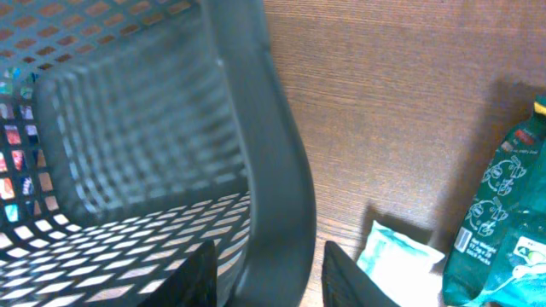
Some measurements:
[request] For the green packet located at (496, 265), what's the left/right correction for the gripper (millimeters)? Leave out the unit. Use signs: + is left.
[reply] -209
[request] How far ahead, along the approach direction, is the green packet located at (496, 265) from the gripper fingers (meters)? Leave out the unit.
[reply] 0.12
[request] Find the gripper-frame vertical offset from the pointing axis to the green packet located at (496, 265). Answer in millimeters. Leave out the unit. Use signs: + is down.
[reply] 131
